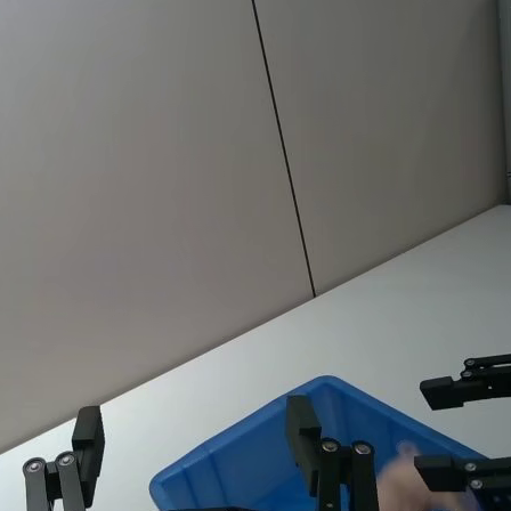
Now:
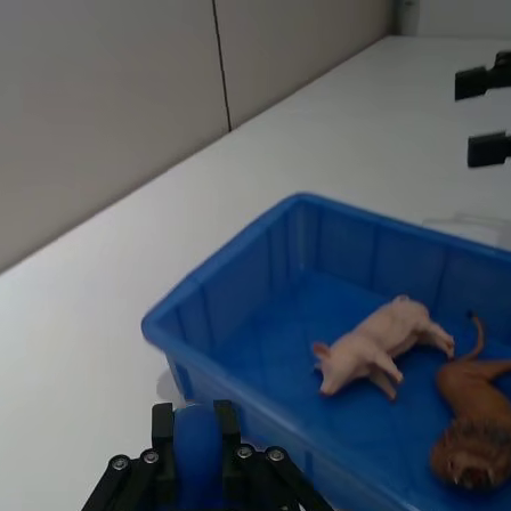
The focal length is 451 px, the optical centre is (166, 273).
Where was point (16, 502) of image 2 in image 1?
out of view
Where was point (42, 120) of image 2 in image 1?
[129, 290]
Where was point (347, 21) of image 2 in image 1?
[444, 196]
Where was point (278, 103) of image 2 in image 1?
[368, 272]
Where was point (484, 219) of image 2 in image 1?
out of view
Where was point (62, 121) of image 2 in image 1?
[145, 291]
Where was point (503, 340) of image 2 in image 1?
out of view
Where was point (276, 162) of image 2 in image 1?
[346, 333]
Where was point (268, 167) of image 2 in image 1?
[337, 337]
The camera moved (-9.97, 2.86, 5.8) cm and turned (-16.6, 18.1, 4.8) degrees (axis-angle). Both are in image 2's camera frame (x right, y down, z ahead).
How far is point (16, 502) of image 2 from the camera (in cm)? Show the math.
Same point in image 1: out of view, so can't triangulate
Depth by eye ≈ 28.9 cm
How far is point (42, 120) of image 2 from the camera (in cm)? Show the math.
Same point in image 1: (129, 290)
Lens distortion: small
Without the rotation = (129, 290) rotated by (16.6, -18.1, -4.8) degrees = (-32, 162)
Disparity in x = -32 - 42 = -74 px
Pixels from centre = -32 - 166 = -198 px
Depth = (focal length · move right - pixels from centre · move ahead) / disparity = (451 · (-9.97) - (-198) · 5.8) / (-74) = (-4496.47 - (-1148.4)) / (-74) = -3348.07 / (-74) = 45.2 cm
